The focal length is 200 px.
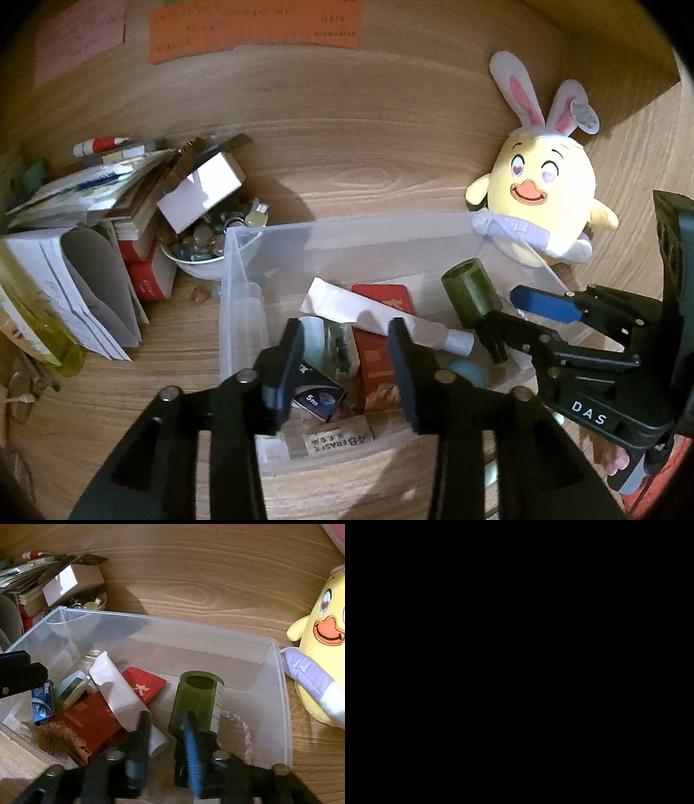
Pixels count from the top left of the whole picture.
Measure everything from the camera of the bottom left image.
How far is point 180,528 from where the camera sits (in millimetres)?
218

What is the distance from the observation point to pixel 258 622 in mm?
273

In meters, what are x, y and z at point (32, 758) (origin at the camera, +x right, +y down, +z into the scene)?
(-0.143, 0.097, 0.149)

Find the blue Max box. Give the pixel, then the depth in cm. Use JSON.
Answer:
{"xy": [44, 703], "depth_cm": 17.1}

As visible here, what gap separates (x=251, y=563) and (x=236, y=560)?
0.020m

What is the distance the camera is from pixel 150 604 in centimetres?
30.5

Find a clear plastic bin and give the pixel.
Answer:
[167, 640]

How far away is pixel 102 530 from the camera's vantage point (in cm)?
23.9

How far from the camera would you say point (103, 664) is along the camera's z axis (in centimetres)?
22.3

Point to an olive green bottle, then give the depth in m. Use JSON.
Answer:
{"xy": [197, 703], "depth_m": 0.151}

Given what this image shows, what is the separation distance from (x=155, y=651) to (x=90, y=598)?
148 mm

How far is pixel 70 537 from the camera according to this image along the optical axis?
25.3 centimetres

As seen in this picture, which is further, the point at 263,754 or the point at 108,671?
the point at 108,671

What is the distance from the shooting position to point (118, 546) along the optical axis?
0.254 metres

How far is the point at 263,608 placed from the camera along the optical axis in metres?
0.257

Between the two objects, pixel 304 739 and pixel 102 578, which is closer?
pixel 304 739

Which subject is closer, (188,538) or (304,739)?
(304,739)

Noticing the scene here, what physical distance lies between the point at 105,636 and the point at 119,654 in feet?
0.097

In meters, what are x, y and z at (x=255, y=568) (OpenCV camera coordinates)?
(0.111, -0.127, 0.225)

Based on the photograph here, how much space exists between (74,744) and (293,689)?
0.837ft
